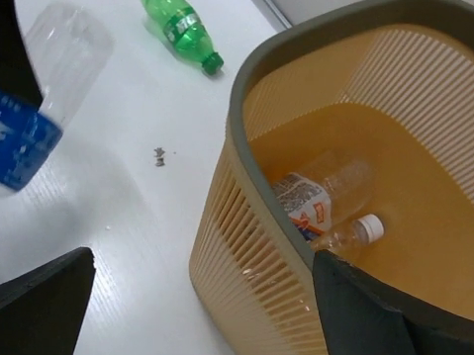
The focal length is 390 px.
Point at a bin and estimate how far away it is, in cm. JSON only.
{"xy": [407, 78], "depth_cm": 33.6}
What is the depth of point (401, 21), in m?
0.290
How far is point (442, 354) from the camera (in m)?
0.063
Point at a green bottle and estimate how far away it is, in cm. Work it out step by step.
Position in the image: (164, 4)
Edges: (167, 37), (198, 16)
Span in the image = sqrt((198 - 167)**2 + (37 - 16)**2) = 37 px
Real span ~ 5.6 cm
Depth = focal length * real span / span in the image = 390 * 5.6 / 37 = 59.0 cm
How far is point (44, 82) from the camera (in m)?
0.330
